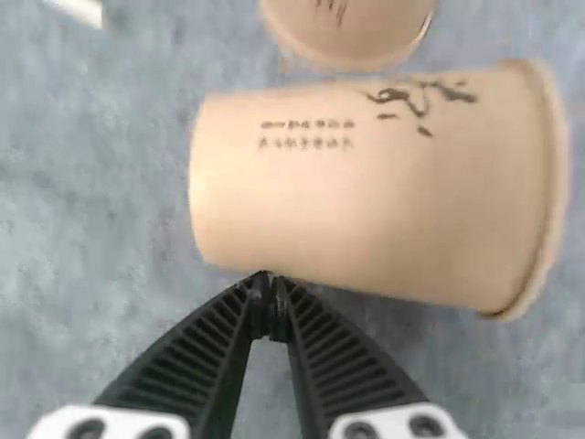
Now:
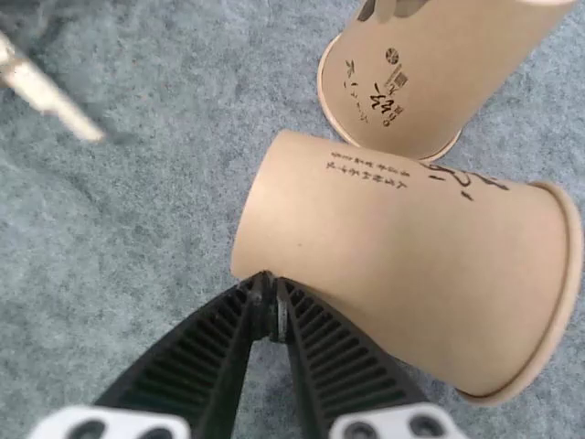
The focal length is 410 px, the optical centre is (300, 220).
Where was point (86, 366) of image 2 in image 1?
[94, 356]
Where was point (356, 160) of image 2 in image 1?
moved
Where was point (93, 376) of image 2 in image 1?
[103, 364]
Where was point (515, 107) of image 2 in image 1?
out of view
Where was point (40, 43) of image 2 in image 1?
out of view
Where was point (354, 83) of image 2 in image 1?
out of view
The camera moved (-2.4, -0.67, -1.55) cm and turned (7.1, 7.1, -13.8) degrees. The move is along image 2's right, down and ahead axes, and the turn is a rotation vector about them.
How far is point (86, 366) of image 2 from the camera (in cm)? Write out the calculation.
In image 1: (94, 356)
Lens distortion: small
Corrected for the turn = (94, 356) rotated by (-7.1, -7.1, 13.8) degrees = (-23, 361)
Parallax in x = -23 − 86 = -109 px
Pixels from centre = -23 − 300 = -323 px
Depth = (focal length × move right − pixels from centre × move ahead) / parallax = (410 × (-2.4) − (-323) × (-1.55)) / (-109) = (-984 − 500.65) / (-109) = -1484.65 / (-109) = 13.6 cm
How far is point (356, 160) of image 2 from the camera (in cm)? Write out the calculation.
In image 1: it moved, so can't triangulate
Depth by eye ≈ 12.6 cm
